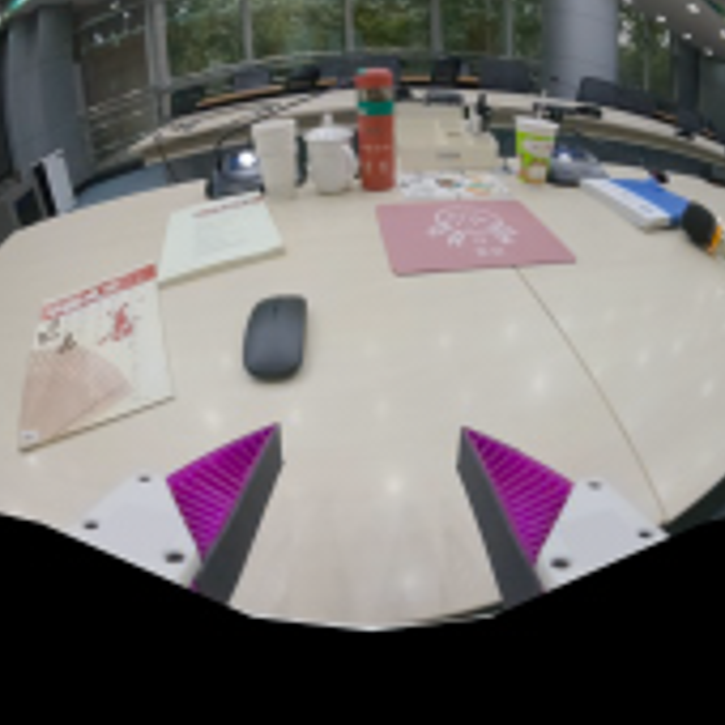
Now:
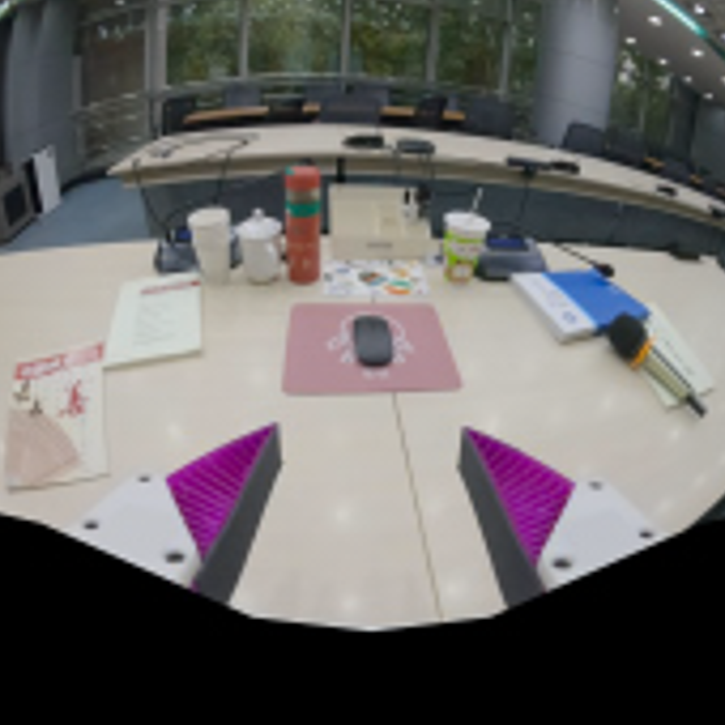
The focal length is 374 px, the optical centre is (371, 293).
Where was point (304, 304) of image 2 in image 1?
[388, 205]
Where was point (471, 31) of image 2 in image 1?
[469, 5]
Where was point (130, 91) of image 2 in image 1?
[135, 88]
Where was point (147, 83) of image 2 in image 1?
[151, 78]
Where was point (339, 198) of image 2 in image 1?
[402, 116]
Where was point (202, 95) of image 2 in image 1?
[209, 84]
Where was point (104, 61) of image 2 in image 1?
[102, 68]
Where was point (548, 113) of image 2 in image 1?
[558, 70]
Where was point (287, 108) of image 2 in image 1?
[302, 82]
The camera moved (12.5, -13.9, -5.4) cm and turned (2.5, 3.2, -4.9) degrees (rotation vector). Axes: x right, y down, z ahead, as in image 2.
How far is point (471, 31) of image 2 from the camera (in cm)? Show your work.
Match in image 1: (469, 5)
Lens distortion: too large to triangulate
Depth ≈ 458.2 cm
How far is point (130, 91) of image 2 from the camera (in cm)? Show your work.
Match in image 1: (135, 88)
Lens distortion: too large to triangulate
Depth ≈ 380.1 cm
